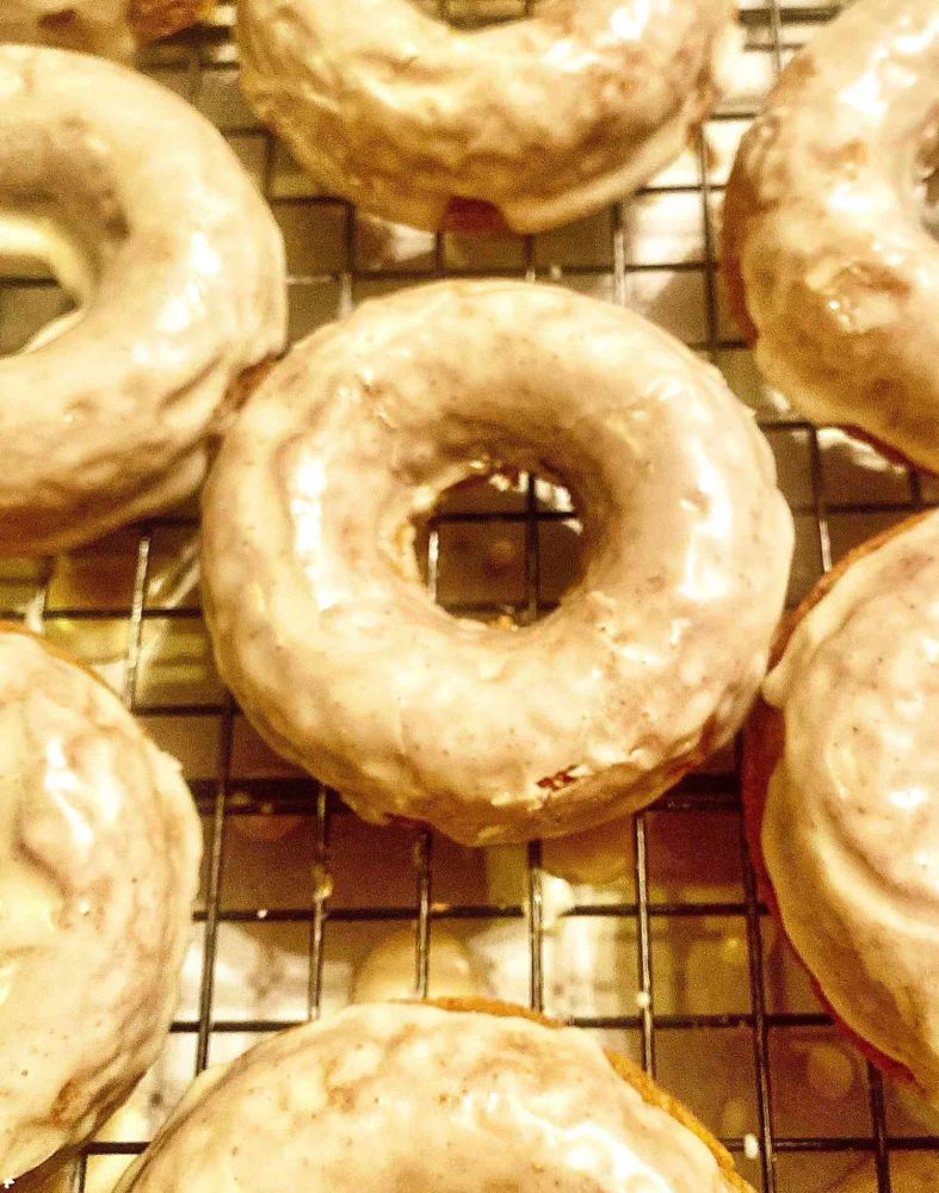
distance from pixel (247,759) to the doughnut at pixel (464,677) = 51mm
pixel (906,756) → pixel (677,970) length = 56mm
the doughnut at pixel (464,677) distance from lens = 269mm
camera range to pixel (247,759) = 304mm
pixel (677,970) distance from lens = 296mm
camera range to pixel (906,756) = 262mm
